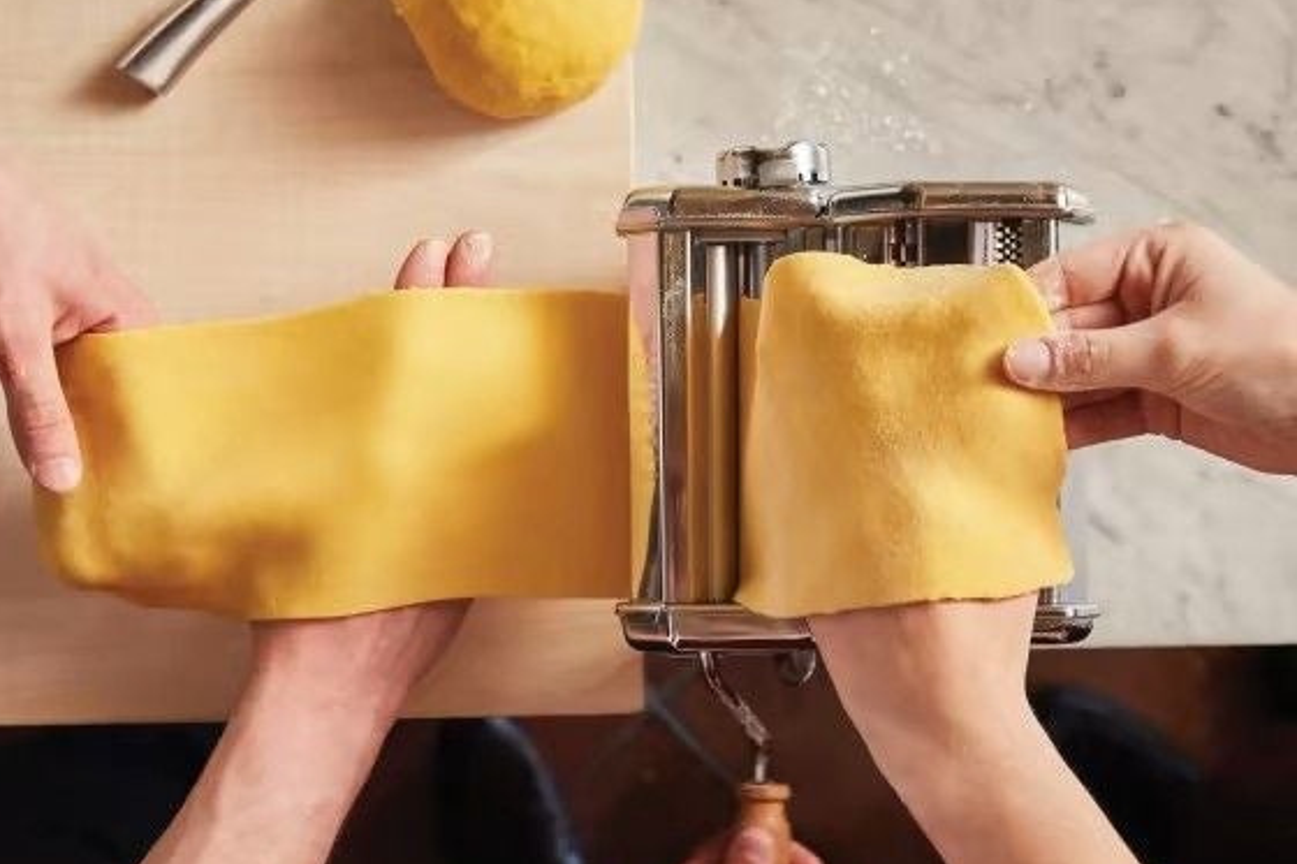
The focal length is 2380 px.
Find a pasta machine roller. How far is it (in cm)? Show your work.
Position in the image: (702, 360)
Edges: (633, 642), (860, 188)
Apparent size = √((860 − 633)² + (642 − 188)²) = 508 px
Physical size ≈ 21.1 cm
Distance = focal length × physical size / apparent size = 2380 × 21.1 / 508 = 98.9 cm
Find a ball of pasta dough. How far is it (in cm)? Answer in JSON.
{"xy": [519, 1], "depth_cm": 103.2}
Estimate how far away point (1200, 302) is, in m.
0.972
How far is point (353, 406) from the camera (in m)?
1.032
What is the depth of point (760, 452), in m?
0.973
